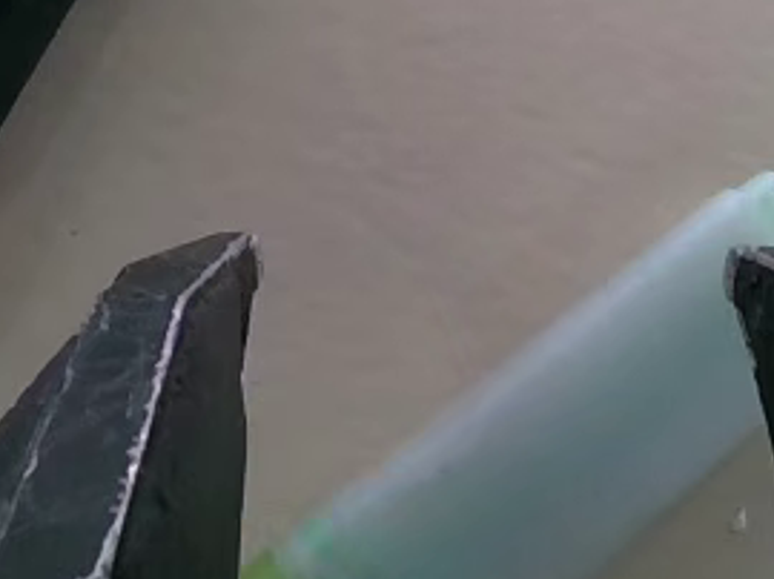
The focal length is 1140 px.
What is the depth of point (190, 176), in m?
0.15
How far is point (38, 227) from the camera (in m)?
0.15
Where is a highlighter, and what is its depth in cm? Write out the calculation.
Position in the image: (526, 471)
Endpoints: (462, 400), (597, 570)
Size in pixels = √((597 - 462)² + (570 - 400)²) = 217 px
Real size ≈ 2.4 cm
Depth = focal length · real size / size in pixels = 1140 · 2.4 / 217 = 12.6 cm
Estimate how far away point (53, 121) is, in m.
0.15
